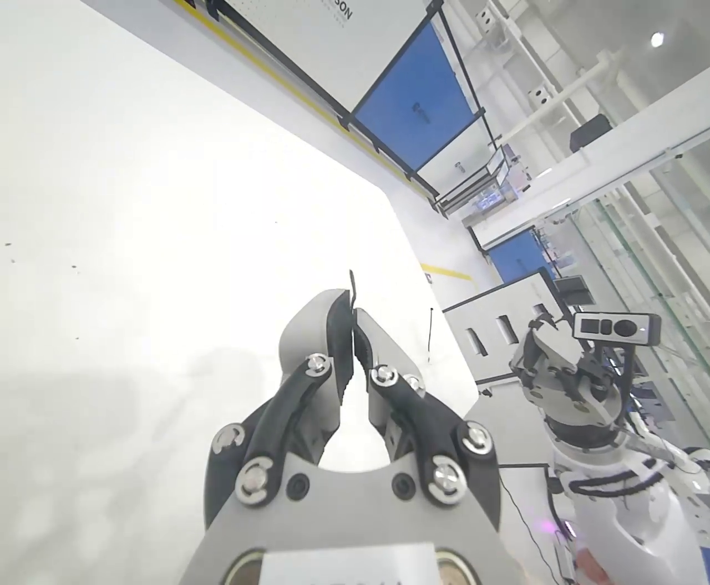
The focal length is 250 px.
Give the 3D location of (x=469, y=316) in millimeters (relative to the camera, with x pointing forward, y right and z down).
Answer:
(1109, 557, 99)

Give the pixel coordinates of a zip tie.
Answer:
[352,283]

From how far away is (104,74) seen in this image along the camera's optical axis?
0.698 feet

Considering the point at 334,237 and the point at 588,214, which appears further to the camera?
the point at 588,214

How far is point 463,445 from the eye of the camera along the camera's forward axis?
0.065m

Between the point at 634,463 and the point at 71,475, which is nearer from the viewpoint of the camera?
the point at 71,475

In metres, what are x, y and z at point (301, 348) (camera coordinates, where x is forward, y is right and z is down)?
(0.101, -0.018, 0.022)

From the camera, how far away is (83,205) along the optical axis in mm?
168

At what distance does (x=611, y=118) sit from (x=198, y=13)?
13.448 feet

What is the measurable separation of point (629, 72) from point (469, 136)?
78.18 inches

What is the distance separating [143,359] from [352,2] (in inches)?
81.02

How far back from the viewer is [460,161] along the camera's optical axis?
275.8cm

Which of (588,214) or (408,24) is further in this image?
(588,214)

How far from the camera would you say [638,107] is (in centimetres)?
264.1

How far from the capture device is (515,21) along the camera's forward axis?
119.38 inches

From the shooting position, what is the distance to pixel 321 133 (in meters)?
1.800

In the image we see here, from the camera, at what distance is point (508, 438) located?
1043mm

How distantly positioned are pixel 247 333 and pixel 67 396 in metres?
0.112
